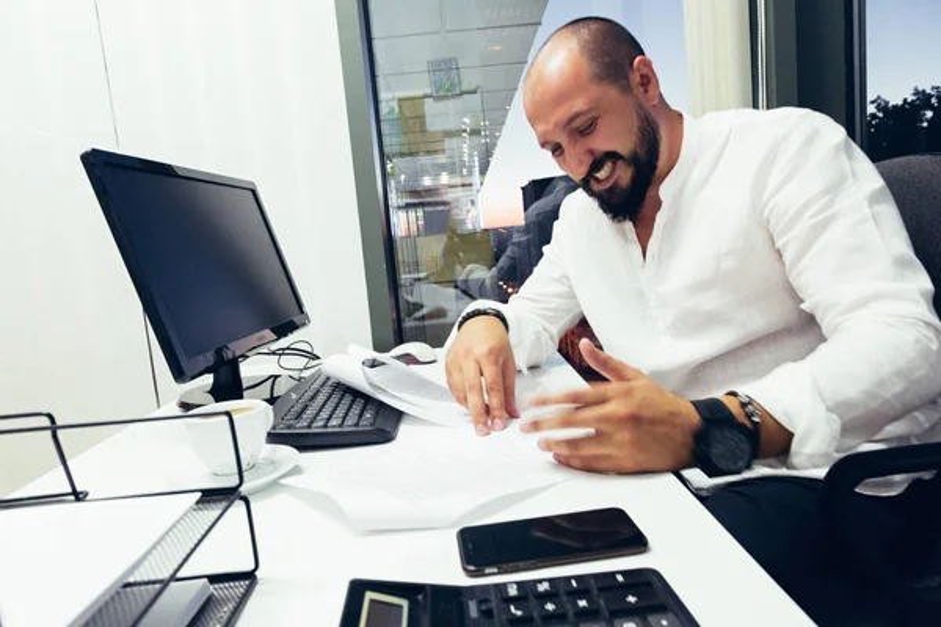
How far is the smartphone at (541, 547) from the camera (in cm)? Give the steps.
Opposite edges: (460, 556), (642, 531)
Physical size across the line of sight ≈ 15.6 cm
Size in pixels = sqrt((642 - 460)^2 + (556 - 531)^2) = 184 px
Focal length ≈ 590 px
Depth = focal length * physical size / size in pixels = 590 * 15.6 / 184 = 50.0 cm
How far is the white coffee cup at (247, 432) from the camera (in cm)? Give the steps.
Opposite edges: (184, 423), (272, 423)
Physical size across the line of sight ≈ 9.9 cm
Size in pixels = 272 - 184 = 88 px
Depth = focal length * physical size / size in pixels = 590 * 9.9 / 88 = 66.4 cm
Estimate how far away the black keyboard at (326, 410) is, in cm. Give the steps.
Opposite edges: (273, 405), (396, 436)
Physical size across the line of sight ≈ 19.0 cm
Size in pixels = sqrt((396 - 273)^2 + (436 - 405)^2) = 127 px
Depth = focal length * physical size / size in pixels = 590 * 19.0 / 127 = 88.3 cm
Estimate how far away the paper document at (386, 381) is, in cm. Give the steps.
Opposite edges: (321, 363), (470, 419)
Physical size across the line of sight ≈ 26.9 cm
Size in pixels = sqrt((470 - 321)^2 + (419 - 363)^2) = 159 px
Depth = focal length * physical size / size in pixels = 590 * 26.9 / 159 = 99.8 cm
